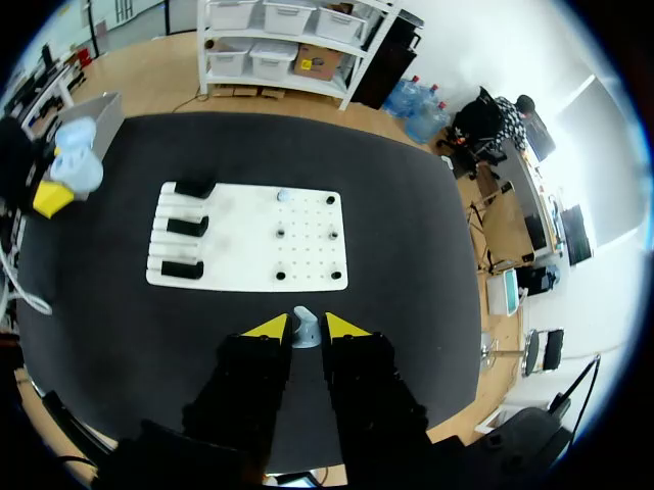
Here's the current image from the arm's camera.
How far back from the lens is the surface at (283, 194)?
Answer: 308 millimeters.
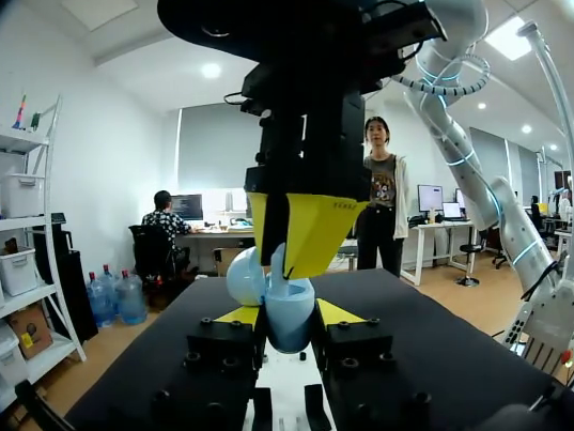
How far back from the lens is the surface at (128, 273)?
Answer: 1604 millimeters.
